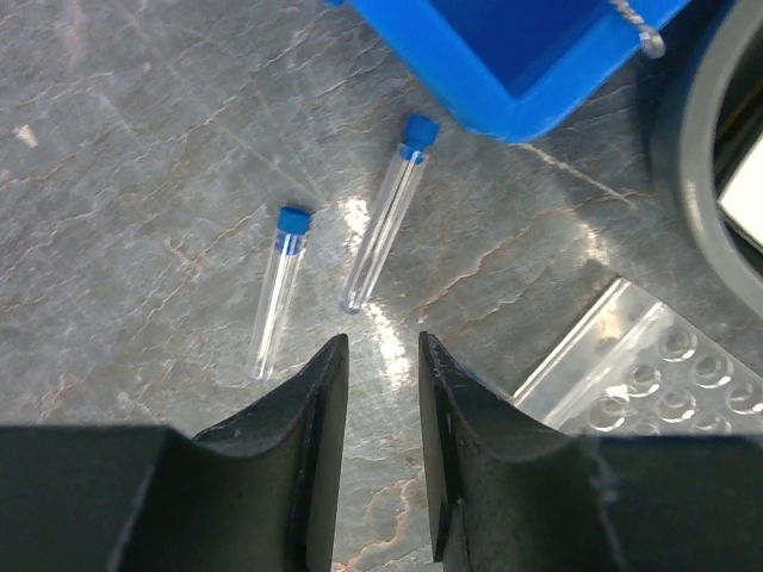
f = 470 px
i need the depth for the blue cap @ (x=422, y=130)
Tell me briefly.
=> The camera is 0.181 m from the blue cap @ (x=422, y=130).
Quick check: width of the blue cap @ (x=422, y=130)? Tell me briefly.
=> I'd say 0.013 m.
